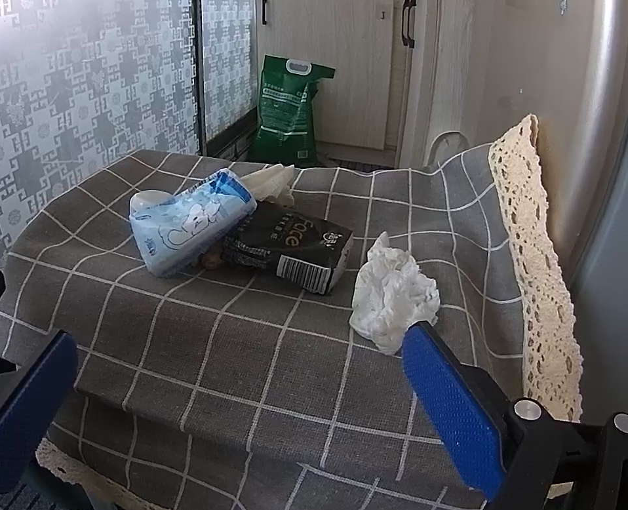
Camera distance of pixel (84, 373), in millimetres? around 180 millimetres
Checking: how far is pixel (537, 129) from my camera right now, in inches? around 9.5 inches
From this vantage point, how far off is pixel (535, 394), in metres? around 0.206 metres
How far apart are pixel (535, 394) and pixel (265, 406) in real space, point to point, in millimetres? around 161 millimetres
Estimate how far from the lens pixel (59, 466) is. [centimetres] around 21.0 centimetres
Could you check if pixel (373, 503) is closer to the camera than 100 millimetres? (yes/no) no
